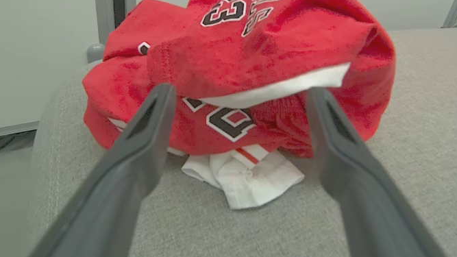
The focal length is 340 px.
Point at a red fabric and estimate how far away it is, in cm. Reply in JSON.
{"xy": [253, 36], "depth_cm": 17.8}
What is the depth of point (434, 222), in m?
0.223
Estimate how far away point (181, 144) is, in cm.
23.1
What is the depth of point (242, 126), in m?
0.216
